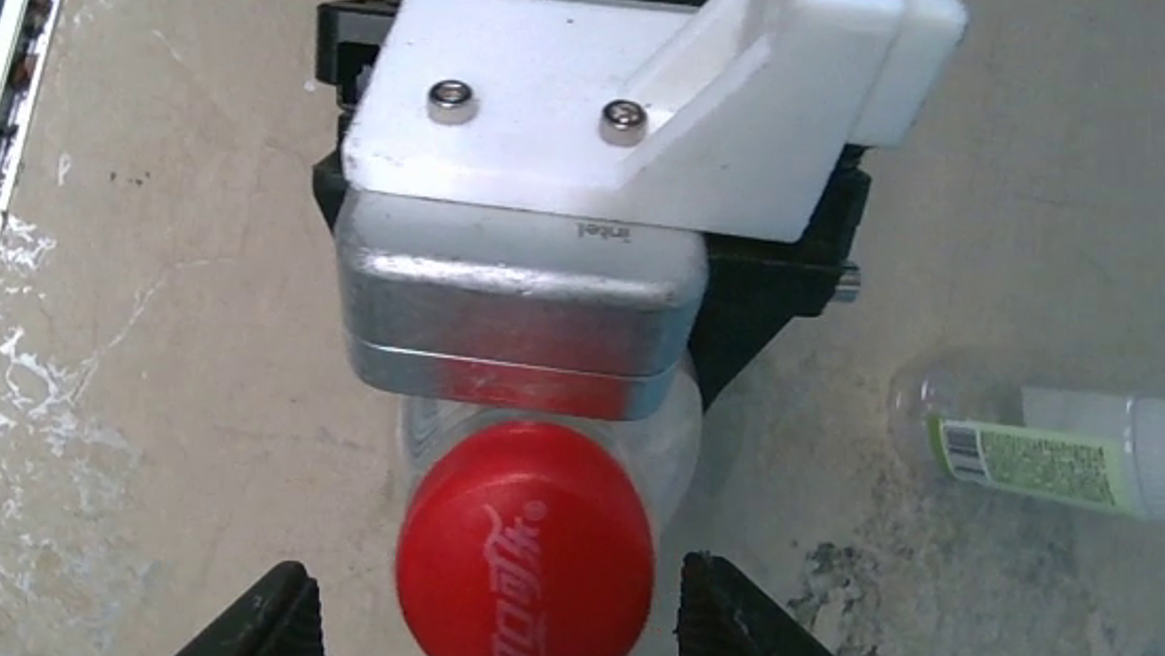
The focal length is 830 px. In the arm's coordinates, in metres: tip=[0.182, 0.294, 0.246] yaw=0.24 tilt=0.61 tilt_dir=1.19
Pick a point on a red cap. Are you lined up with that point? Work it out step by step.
Red cap: at (523, 566)
Where the gripper would land if it went straight down: (501, 601)
Error right in the image ≈ 0.000 m
Error up in the image ≈ 0.005 m
Image right, in the arm's axes = (cos(yaw), sin(yaw)) = (cos(0.24), sin(0.24)) = (0.971, 0.238)
Image up, in the arm's axes = (-sin(yaw), cos(yaw)) = (-0.238, 0.971)
Move = error right × image right + error up × image up = 0.000 × (0.971, 0.238) + 0.005 × (-0.238, 0.971) = (-0.001, 0.005) m
New position = tip + move = (0.182, 0.294) + (-0.001, 0.005) = (0.181, 0.299) m
Length of the move = √((-0.001)² + 0.005²) = 0.005 m
Lined up (within 0.02 m)? 0.005 < 0.02, so yes
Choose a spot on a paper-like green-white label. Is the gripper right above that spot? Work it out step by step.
Paper-like green-white label: at (1064, 466)
Where the gripper would land if it went straight down: (501, 601)
Error right in the image ≈ 0.299 m
Error up in the image ≈ -0.030 m (measured in the arm's xy plane; from this camera angle, the point appears above the landing spot)
Image right, in the arm's axes = (cos(yaw), sin(yaw)) = (cos(0.24), sin(0.24)) = (0.971, 0.238)
Image up, in the arm's axes = (-sin(yaw), cos(yaw)) = (-0.238, 0.971)
Move = error right × image right + error up × image up = 0.299 × (0.971, 0.238) + (-0.030) × (-0.238, 0.971) = (0.297, 0.042) m
New position = tip + move = (0.182, 0.294) + (0.297, 0.042) = (0.479, 0.336) m
Length of the move = √(0.297² + 0.042²) = 0.300 m
Lined up (within 0.02 m)? 0.300 ≥ 0.02, so no
